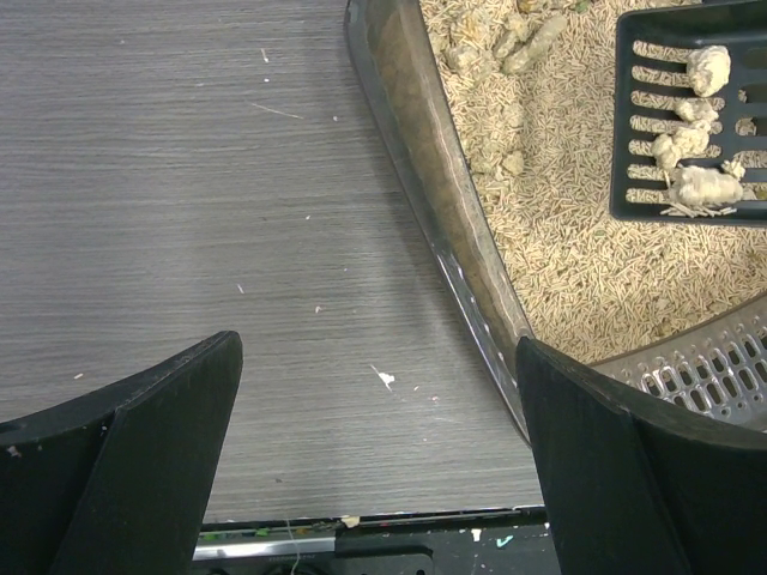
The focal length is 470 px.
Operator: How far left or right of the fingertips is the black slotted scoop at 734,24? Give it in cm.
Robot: right by 16.1
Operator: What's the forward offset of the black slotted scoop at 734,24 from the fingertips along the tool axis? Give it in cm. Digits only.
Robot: 14.6
